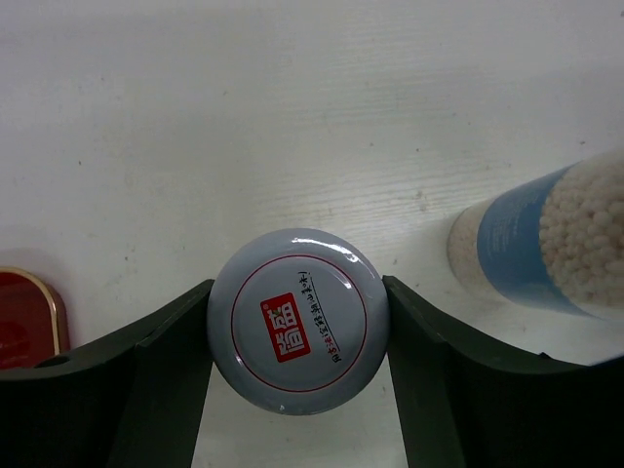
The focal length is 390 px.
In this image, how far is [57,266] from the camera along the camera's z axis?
221 mm

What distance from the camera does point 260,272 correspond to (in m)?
0.12

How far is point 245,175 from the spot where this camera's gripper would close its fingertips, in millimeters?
102

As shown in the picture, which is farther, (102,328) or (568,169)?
(102,328)

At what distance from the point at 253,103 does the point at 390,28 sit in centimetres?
9.7

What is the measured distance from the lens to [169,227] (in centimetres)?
22.3

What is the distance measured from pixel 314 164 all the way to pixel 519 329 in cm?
15.2

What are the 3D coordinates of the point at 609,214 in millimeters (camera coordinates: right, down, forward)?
(81, -6, 104)

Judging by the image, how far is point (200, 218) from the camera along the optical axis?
22.4 centimetres

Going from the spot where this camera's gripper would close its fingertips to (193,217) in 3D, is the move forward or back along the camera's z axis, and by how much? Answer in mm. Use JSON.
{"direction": "forward", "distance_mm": 75}

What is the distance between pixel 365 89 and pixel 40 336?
0.780 feet

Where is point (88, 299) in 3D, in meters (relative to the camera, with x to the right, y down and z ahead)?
(-0.130, 0.036, 0.219)

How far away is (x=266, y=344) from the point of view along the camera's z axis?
4.65 inches

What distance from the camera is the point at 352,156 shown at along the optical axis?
0.23 metres

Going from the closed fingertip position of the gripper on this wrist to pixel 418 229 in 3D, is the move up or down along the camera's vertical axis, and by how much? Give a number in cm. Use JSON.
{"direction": "up", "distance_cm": 2.4}

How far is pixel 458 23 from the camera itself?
237 mm

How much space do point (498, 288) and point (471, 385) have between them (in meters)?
0.12

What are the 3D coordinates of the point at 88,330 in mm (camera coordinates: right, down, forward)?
(-129, 53, 217)

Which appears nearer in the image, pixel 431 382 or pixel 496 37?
pixel 431 382

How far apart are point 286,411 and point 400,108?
0.18 meters

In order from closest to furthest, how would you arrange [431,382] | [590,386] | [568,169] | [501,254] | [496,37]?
[590,386], [431,382], [568,169], [501,254], [496,37]

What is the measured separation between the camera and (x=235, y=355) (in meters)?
0.12

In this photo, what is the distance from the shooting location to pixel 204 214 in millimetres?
224

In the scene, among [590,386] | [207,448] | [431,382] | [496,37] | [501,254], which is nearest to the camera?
[590,386]

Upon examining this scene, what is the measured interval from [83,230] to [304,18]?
18.6 cm

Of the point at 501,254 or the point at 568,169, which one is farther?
the point at 501,254

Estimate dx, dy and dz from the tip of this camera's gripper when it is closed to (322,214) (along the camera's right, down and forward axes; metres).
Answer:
(0.010, -0.033, 0.076)
